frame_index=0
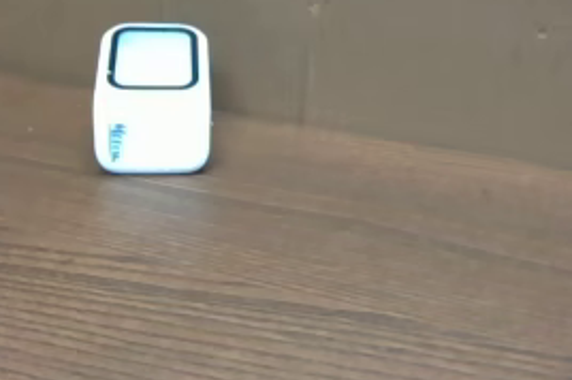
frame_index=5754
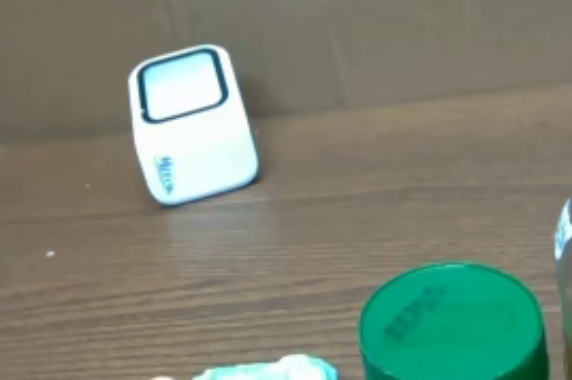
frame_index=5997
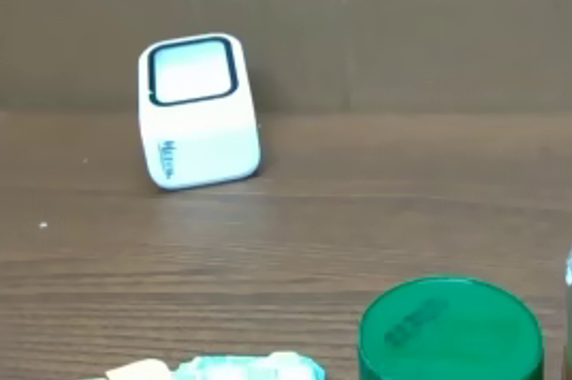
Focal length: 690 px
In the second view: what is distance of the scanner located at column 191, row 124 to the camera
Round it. 54 cm
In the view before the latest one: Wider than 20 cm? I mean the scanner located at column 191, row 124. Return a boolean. False
